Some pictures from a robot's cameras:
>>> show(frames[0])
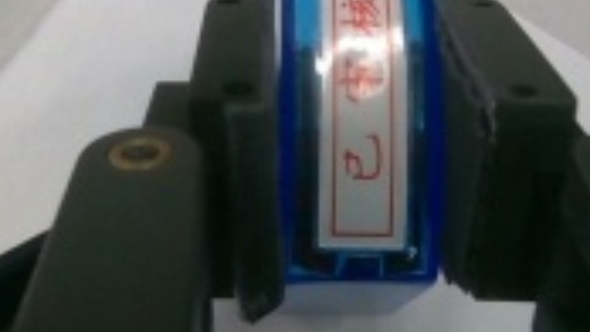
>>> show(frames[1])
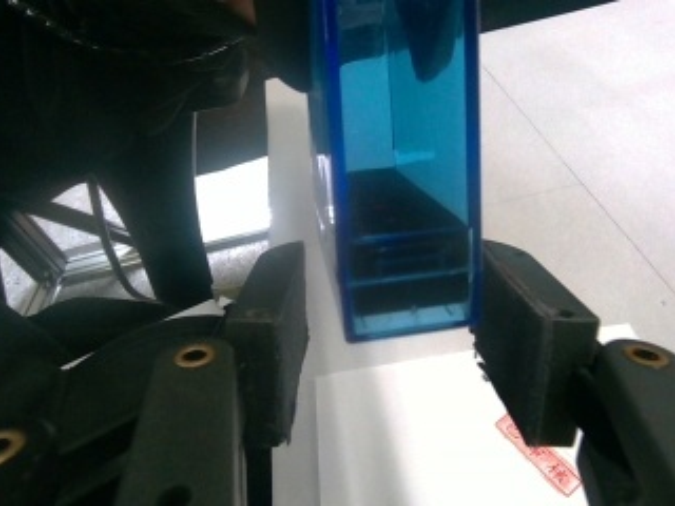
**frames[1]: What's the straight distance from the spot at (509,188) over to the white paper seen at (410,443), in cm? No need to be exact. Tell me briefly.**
Estimated: 17 cm.

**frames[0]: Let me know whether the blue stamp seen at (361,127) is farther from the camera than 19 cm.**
No.

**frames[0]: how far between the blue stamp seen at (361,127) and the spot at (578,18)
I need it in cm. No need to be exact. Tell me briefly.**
roughly 9 cm

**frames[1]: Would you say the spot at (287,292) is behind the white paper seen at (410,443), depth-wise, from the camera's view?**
No.

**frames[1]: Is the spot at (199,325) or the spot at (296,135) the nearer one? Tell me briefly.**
That would be the spot at (199,325).

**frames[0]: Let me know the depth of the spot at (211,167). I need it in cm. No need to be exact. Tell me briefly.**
Depth: 9 cm.

